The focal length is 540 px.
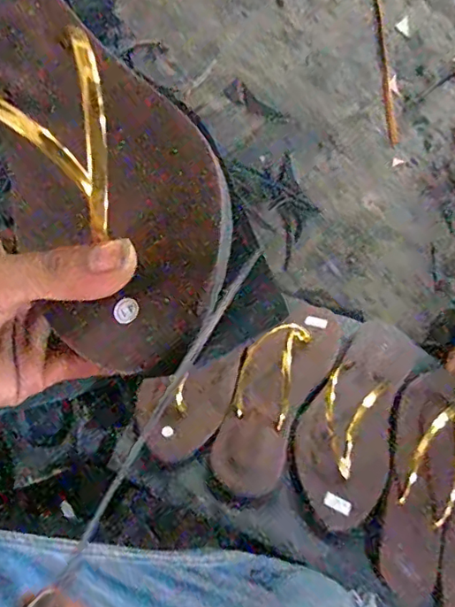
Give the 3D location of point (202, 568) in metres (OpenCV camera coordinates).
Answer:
(-0.023, 0.236, 0.479)

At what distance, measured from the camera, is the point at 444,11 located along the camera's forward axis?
0.890 meters

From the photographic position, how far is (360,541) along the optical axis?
50.7cm

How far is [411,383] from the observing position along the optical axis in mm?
617

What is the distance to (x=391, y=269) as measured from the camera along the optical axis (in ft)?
2.562

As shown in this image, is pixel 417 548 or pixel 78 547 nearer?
pixel 78 547

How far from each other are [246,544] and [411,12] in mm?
838

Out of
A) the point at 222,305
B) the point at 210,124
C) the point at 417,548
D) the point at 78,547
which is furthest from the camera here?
the point at 210,124

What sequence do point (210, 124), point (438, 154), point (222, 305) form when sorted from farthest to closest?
point (438, 154), point (210, 124), point (222, 305)

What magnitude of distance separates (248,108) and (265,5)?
0.199m

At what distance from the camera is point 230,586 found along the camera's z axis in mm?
476

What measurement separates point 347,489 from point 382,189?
46.0cm

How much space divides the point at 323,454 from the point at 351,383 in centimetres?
9.5

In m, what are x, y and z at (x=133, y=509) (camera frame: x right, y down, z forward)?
(-0.087, 0.191, 0.495)

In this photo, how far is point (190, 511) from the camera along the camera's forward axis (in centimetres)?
50.7

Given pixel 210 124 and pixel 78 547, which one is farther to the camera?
pixel 210 124

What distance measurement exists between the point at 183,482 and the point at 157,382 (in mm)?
104

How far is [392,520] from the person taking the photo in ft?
1.714

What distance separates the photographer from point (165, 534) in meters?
0.490

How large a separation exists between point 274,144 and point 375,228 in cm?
19.0

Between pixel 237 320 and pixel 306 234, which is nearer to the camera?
pixel 237 320

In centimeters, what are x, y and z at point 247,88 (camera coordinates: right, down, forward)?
(2.9, -31.8, 79.4)

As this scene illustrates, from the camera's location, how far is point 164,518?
1.634 feet
